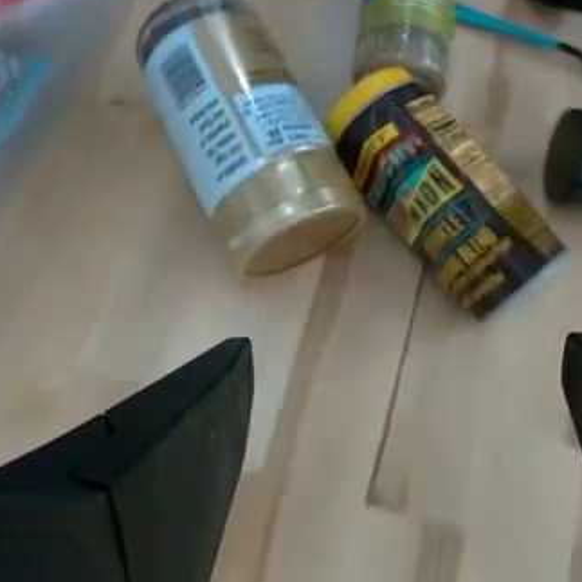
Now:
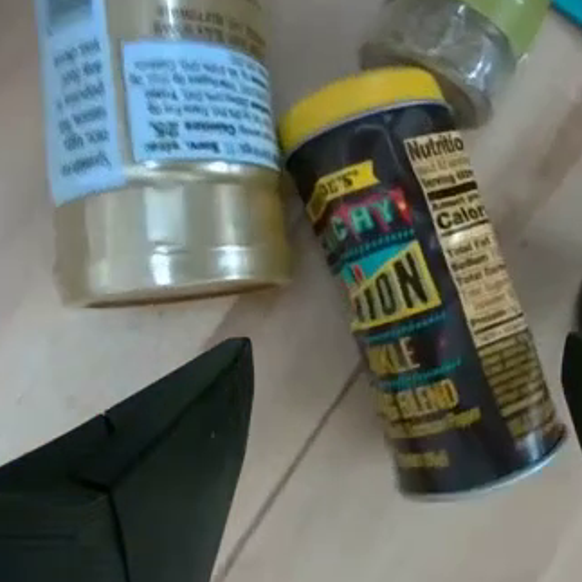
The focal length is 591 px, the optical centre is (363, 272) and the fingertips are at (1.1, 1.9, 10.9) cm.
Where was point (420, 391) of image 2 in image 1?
[472, 240]
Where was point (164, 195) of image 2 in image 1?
[286, 166]
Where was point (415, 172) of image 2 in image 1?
[418, 121]
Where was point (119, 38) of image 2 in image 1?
[229, 94]
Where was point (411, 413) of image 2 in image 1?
[470, 257]
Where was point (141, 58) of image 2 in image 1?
[246, 100]
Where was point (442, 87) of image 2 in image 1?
[411, 74]
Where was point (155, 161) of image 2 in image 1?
[274, 150]
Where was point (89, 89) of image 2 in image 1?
[220, 126]
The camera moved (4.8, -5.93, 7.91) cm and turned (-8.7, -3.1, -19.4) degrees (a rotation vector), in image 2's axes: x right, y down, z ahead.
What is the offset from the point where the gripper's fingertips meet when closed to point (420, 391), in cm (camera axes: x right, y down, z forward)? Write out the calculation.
In image 1: (472, 240)
Lens distortion: small
Corrected for the turn = (472, 240) rotated by (8.7, 3.1, 19.4) degrees = (527, 194)
Disparity in y = 194 - 391 = -197 px
Pixels from centre = 194 - 272 = -78 px
Depth = (focal length * move down - pixels from centre * move ahead) / disparity = (591 * (-5.93) - (-78) * 7.91) / (-197) = (-3504.63 - (-616.98)) / (-197) = -2887.65 / (-197) = 14.7 cm
Right of the camera = (x - centre x) * depth / focal length = (420 - 363) * 14.7 / 591 = 1.4 cm
Down from the camera = (y - centre y) * depth / focal length = (391 - 272) * 14.7 / 591 = 3.0 cm
From the fingertips = (right, down, depth) - fingertips = (1.4, 3.0, 14.7) - (1.1, 1.9, 10.9) = (0.3, 1.1, 3.8) cm
Between the fingers? no
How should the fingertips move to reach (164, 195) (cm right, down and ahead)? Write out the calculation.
In image 1: (286, 166)
Lens distortion: small
Corrected for the turn = (286, 166) rotated by (8.7, 3.1, 19.4) degrees = (372, 57)
Disparity in x = 372 - 164 = 208 px
Pixels from centre = 372 - 363 = 9 px
Depth = (focal length * move right - pixels from centre * move ahead) / disparity = (591 * 4.8 - 9 * 7.91) / 208 = (2836.8 - 71.19) / 208 = 2765.61 / 208 = 13.3 cm
Right of the camera = (x - centre x) * depth / focal length = (164 - 363) * 13.3 / 591 = -4.5 cm
Down from the camera = (y - centre y) * depth / focal length = (195 - 272) * 13.3 / 591 = -1.7 cm
From the fingertips = (right, down, depth) - fingertips = (-4.5, -1.7, 13.3) - (1.1, 1.9, 10.9) = (-5.6, -3.6, 2.4) cm
Between the fingers? no
